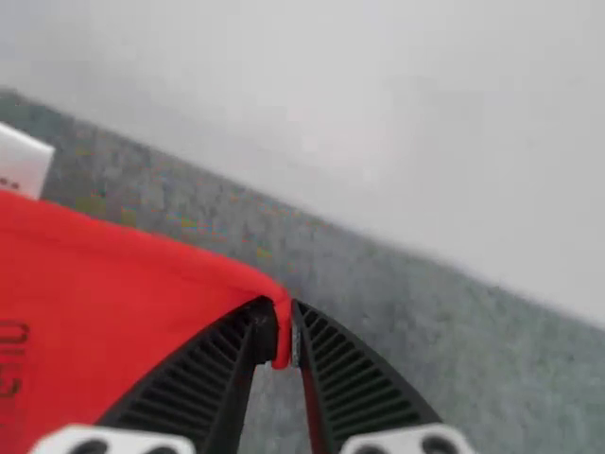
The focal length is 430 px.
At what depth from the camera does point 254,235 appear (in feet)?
0.85

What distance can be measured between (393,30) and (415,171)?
92 millimetres

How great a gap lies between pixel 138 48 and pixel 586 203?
0.28 metres

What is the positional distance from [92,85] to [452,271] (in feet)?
0.87

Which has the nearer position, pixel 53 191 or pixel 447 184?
pixel 53 191

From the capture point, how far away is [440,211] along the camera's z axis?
0.29 metres

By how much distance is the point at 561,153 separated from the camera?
240 mm

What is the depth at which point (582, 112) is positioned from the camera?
0.713 feet

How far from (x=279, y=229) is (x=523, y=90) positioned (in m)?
0.15

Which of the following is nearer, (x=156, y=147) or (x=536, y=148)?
(x=536, y=148)

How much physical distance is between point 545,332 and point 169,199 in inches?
10.23

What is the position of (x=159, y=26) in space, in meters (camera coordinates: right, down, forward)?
(-0.084, -0.111, 0.236)

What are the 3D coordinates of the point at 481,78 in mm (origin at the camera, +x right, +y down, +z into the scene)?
(85, -75, 216)

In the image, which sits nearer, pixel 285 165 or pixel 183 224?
pixel 183 224

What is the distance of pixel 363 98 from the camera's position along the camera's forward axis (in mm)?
241

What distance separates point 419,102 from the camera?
9.26 inches

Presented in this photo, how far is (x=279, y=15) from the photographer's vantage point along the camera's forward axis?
216 mm

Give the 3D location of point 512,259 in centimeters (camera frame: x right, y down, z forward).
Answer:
(14.5, 2.3, 30.9)

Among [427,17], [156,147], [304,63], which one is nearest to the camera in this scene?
[427,17]

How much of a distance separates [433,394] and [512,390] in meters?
0.06

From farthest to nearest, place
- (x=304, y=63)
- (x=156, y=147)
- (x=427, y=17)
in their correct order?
1. (x=156, y=147)
2. (x=304, y=63)
3. (x=427, y=17)

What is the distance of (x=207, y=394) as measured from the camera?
3.50 inches

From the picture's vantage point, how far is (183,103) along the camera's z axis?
27.3 cm
